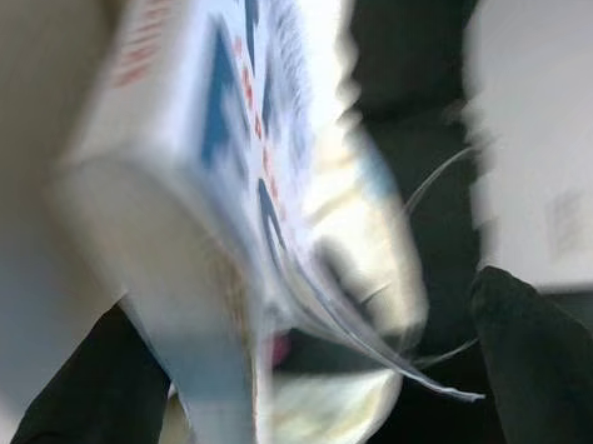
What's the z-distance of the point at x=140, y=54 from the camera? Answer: The depth of the point at x=140, y=54 is 6.6 cm.
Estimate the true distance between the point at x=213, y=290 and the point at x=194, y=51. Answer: Between the point at x=213, y=290 and the point at x=194, y=51, the distance is 3.1 cm.
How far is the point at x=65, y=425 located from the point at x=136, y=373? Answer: The point at x=65, y=425 and the point at x=136, y=373 sit about 1.2 cm from each other.
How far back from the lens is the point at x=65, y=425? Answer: The point at x=65, y=425 sits 6.5 cm from the camera.
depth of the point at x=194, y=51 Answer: From the viewpoint of this photo, the point at x=194, y=51 is 6.7 cm away.
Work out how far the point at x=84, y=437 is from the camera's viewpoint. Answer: From the viewpoint of this photo, the point at x=84, y=437 is 6.5 cm away.
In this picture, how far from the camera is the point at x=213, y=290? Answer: Seen from the camera, the point at x=213, y=290 lies at a depth of 6.6 cm.
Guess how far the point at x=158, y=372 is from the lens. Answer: Measured from the camera, the point at x=158, y=372 is 7.8 cm away.
